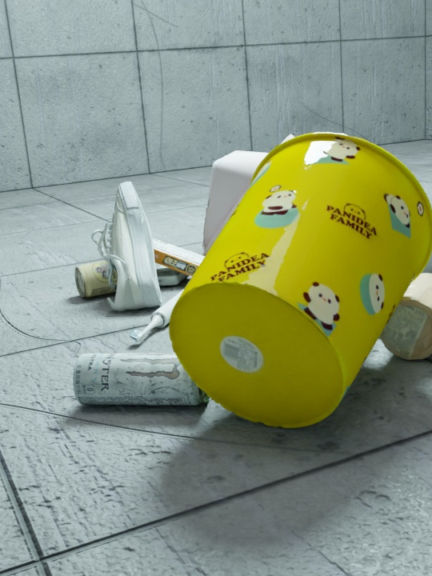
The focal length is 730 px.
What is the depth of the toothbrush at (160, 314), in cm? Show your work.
Edges: (131, 337), (183, 291)
Physical span parallel to the image plane ≈ 10.5 cm
Apparent span = √((183 - 131)² + (337 - 291)²) = 69 px
Depth = focal length × physical span / apparent span = 730 × 10.5 / 69 = 111.1 cm
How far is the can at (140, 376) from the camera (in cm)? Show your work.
Edges: (74, 393), (205, 393)
Physical span parallel to the image plane ≈ 14.5 cm
Apparent span = 205 - 74 = 131 px
Depth = focal length × physical span / apparent span = 730 × 14.5 / 131 = 80.8 cm
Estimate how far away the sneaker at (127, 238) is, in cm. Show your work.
Edges: (120, 183), (152, 307)
Physical span parallel to the image plane ≈ 21.5 cm
Apparent span = √((152 - 120)² + (307 - 183)²) = 128 px
Depth = focal length × physical span / apparent span = 730 × 21.5 / 128 = 122.6 cm
